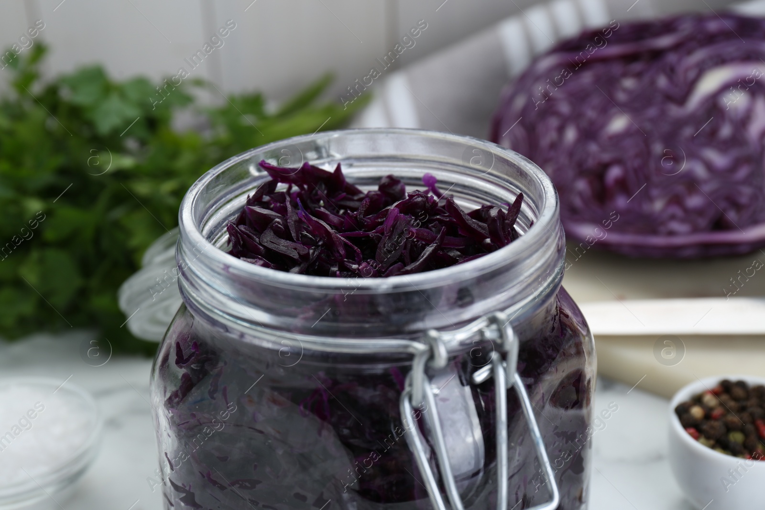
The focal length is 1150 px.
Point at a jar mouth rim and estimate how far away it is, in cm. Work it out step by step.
Position in the image: (392, 280)
Opposite edges: (181, 232), (554, 216)
Apparent span = √((554 − 181)² + (232 − 216)²) = 373 px
Real span ≈ 9.7 cm
Distance from the camera = focal length × real span / apparent span = 1150 × 9.7 / 373 = 29.9 cm
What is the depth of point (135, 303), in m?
0.423
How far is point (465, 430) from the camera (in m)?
0.302
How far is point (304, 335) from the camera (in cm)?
29.4
